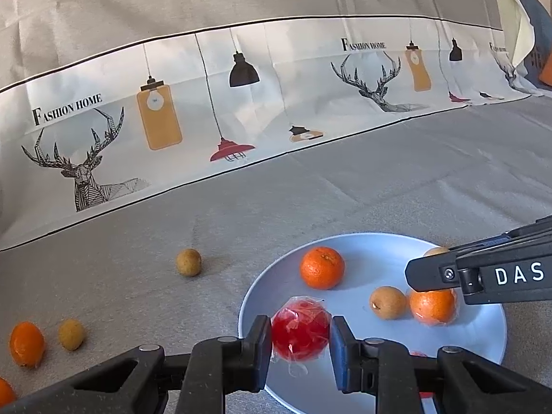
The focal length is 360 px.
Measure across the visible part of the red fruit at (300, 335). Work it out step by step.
True size ≈ 2.6 cm
Opposite edges: (300, 298), (300, 360)
Apparent size = 360 − 298 = 62 px
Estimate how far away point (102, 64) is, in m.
0.486
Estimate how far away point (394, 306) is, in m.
0.265
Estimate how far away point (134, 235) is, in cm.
41.0
